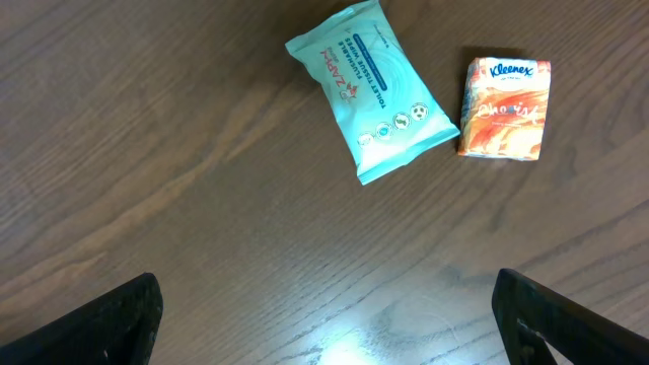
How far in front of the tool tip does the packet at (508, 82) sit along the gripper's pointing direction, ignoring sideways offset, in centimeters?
17.6
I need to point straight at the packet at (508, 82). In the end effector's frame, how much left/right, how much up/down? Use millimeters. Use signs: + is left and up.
[-136, 37]
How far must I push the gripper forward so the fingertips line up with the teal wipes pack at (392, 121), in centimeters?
17.6
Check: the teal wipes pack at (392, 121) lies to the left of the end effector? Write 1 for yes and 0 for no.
0
